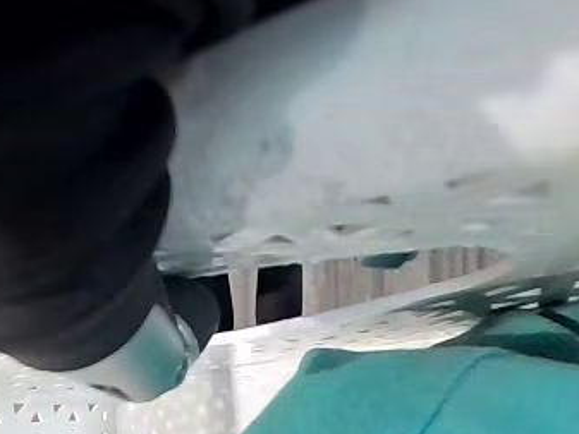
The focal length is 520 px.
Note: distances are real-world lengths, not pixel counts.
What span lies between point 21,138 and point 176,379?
6.3 cm

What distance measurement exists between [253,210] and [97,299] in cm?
2.6

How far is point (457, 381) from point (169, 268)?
2.91 inches

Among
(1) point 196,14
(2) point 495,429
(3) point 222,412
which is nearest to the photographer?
(1) point 196,14

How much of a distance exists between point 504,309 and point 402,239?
0.072 metres

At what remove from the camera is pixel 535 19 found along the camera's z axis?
5.5 cm

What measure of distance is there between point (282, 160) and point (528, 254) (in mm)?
60

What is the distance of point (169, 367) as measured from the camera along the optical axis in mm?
93

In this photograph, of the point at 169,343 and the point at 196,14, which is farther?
the point at 169,343

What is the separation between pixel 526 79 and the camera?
0.191ft

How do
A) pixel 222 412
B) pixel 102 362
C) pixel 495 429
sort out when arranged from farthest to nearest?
pixel 222 412 > pixel 495 429 > pixel 102 362

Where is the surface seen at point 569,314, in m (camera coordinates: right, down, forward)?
(0.077, 0.027, 0.147)

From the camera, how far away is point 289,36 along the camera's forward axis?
0.208 feet

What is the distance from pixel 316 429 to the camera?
0.134 meters

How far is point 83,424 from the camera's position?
0.268 m

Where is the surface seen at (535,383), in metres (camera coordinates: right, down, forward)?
(0.055, 0.037, 0.116)

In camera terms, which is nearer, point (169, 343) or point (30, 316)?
point (30, 316)

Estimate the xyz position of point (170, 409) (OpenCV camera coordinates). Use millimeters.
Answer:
(-67, 108, 281)

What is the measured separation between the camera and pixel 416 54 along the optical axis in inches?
2.35

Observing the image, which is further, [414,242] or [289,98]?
[414,242]

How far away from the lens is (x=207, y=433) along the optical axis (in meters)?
0.267

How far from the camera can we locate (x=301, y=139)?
69 millimetres
